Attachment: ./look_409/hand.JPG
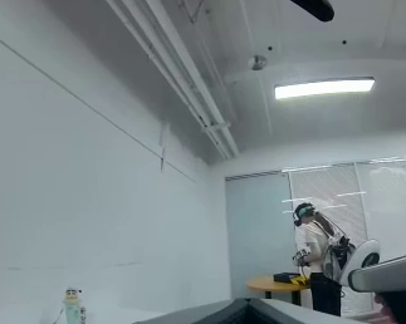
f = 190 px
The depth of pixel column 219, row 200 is 3.1 meters.
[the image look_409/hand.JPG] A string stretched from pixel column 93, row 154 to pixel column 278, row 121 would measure 2.9 meters.
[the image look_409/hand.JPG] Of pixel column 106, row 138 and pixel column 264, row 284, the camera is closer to pixel column 106, row 138.
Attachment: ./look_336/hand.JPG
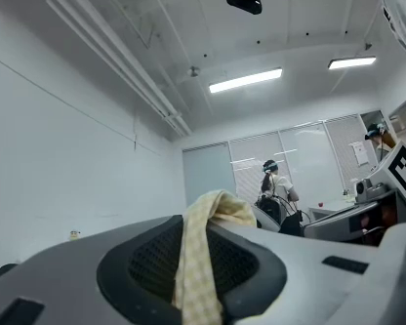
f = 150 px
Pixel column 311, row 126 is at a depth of 2.8 meters.
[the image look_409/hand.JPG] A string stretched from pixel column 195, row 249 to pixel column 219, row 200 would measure 1.0 meters.
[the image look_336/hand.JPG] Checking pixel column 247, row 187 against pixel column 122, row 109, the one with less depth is pixel column 122, row 109.
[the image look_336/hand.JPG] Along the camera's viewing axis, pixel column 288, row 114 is 3.0 meters out.
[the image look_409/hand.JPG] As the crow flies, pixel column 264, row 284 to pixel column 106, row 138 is 2.1 meters.
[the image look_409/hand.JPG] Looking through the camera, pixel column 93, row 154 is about 1.4 meters away.
